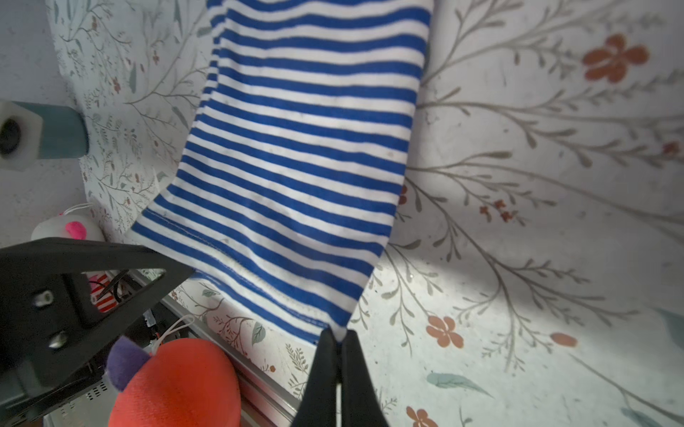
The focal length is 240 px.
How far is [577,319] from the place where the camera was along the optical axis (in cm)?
9.7

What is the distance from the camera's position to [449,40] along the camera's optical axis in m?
0.102

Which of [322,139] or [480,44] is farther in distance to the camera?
[322,139]

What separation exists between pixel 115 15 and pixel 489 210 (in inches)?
15.68

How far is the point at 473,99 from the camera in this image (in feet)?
0.334

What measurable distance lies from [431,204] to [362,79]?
0.066 metres

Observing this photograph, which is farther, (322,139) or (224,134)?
(224,134)

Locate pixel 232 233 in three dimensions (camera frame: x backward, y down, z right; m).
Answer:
(-0.154, 0.016, -0.069)

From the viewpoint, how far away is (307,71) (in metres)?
0.124

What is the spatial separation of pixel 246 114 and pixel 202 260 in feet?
0.306

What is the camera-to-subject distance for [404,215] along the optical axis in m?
0.127

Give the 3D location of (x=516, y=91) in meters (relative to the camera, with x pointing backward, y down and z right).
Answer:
(-0.094, -0.043, 0.070)

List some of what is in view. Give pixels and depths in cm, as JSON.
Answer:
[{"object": "striped cloth", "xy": [304, 147], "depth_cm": 13.1}]

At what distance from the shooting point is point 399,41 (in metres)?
0.106

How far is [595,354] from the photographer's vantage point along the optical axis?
96 mm

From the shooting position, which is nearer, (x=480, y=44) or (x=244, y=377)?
(x=480, y=44)

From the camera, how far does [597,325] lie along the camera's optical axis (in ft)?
0.309

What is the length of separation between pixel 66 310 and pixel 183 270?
0.171 feet
